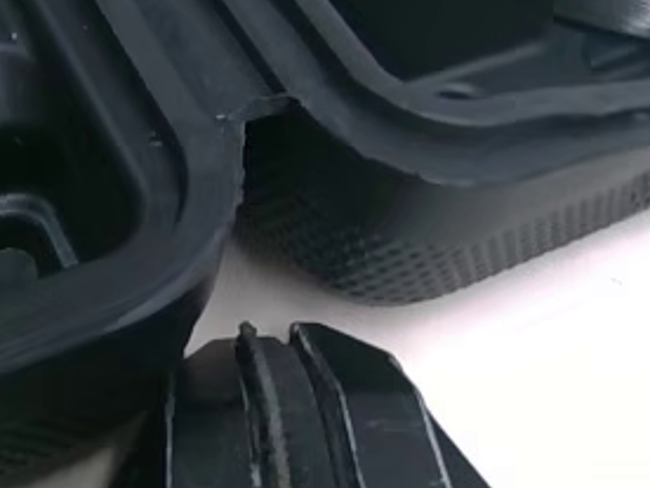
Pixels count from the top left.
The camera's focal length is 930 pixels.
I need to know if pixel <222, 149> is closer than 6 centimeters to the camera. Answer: nope
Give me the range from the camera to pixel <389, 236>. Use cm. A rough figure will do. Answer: 9
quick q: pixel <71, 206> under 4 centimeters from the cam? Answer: nope
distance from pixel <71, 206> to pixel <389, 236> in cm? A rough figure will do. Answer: 3
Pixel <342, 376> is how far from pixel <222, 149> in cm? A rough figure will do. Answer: 2
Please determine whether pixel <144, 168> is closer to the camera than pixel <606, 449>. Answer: yep
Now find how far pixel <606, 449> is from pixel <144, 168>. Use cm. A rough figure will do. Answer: 6
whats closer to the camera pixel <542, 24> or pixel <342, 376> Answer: pixel <342, 376>
